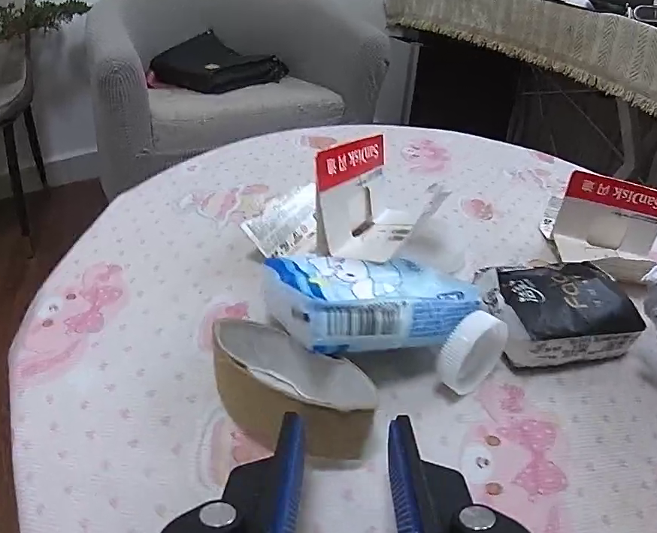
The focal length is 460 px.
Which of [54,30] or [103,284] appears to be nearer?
[103,284]

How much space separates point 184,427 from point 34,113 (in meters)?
1.626

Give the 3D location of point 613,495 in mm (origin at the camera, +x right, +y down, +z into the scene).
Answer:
(102, 79, 126)

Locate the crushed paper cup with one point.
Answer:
(290, 385)

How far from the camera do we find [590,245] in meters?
0.252

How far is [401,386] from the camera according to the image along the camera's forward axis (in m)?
0.167

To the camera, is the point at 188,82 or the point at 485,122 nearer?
the point at 188,82

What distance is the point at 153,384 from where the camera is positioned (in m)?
0.159

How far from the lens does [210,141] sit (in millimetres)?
977

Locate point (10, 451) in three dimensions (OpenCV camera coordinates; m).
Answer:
(-0.575, 0.312, 0.631)

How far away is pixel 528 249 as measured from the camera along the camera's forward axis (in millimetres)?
257

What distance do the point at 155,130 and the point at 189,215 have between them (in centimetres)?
75.8

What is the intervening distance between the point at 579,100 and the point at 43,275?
5.667ft

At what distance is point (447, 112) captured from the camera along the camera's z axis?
156.1 cm

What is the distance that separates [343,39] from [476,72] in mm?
651

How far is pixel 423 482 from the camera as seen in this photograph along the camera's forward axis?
8.8cm

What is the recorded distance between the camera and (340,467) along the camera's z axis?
13.7 cm

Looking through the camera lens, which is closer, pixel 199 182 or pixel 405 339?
pixel 405 339
